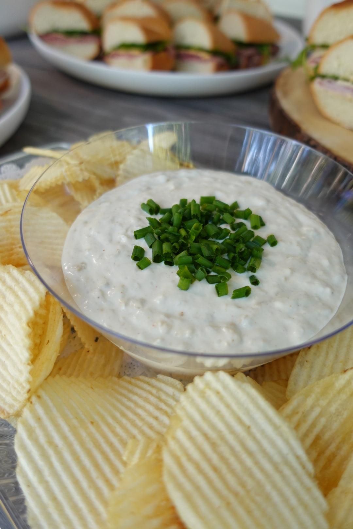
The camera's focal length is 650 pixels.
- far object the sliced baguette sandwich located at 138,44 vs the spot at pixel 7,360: the sliced baguette sandwich located at 138,44
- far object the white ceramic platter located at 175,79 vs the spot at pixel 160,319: the white ceramic platter located at 175,79
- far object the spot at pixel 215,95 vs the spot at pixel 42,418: the spot at pixel 215,95
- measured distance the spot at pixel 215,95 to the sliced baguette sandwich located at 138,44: 103 mm
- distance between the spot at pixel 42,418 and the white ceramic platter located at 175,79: 414 mm
